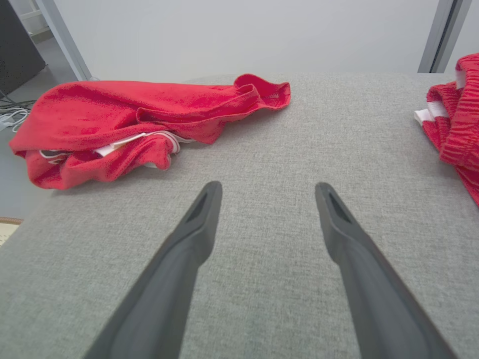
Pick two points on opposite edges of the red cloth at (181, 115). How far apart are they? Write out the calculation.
Actual size ≈ 27.5 cm
Edges: (9, 145), (290, 97)
Size in the image = sqrt((290 - 9)^2 + (145 - 97)^2) = 285 px
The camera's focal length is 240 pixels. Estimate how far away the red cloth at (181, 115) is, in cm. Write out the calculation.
Depth = focal length * actual size / size in the image = 240 * 27.5 / 285 = 23.2 cm
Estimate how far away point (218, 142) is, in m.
0.242
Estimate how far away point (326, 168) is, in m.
0.199
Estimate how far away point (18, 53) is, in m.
1.251
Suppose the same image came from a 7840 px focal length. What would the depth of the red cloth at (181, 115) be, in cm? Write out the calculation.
Depth = focal length * actual size / size in the image = 7840 * 27.5 / 285 = 756.5 cm
